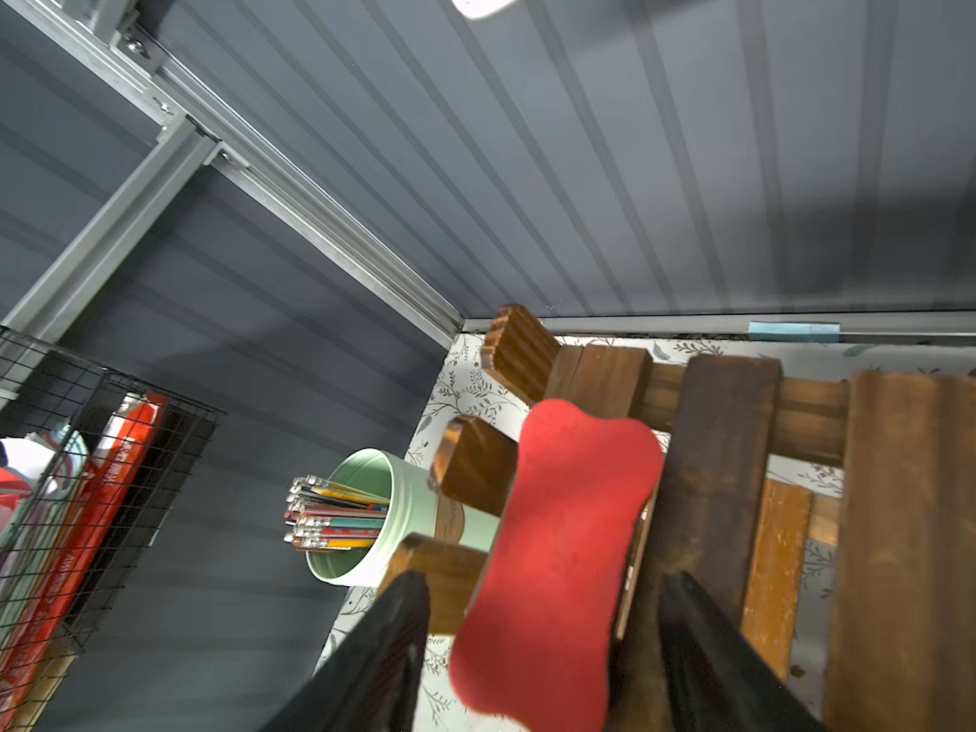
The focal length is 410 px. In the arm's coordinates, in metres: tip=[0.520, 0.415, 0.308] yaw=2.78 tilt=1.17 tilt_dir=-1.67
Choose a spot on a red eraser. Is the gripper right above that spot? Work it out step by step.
Red eraser: at (530, 651)
Going straight down, the gripper lands at: (548, 593)
Offset right in the image ≈ 0.000 m
Offset up in the image ≈ -0.011 m
Image right, in the arm's axes = (cos(yaw), sin(yaw)) = (cos(2.78), sin(2.78)) = (-0.935, 0.354)
Image up, in the arm's axes = (-sin(yaw), cos(yaw)) = (-0.354, -0.935)
Move = offset right · image right + offset up · image up = 0.000 · (-0.935, 0.354) + (-0.011) · (-0.354, -0.935) = (0.004, 0.010) m
New position = tip + move = (0.520, 0.415) + (0.004, 0.010) = (0.524, 0.425) m
Distance to move = √(0.004² + 0.010²) = 0.011 m
Lined up (within 0.02 m)? 0.011 < 0.02, so yes
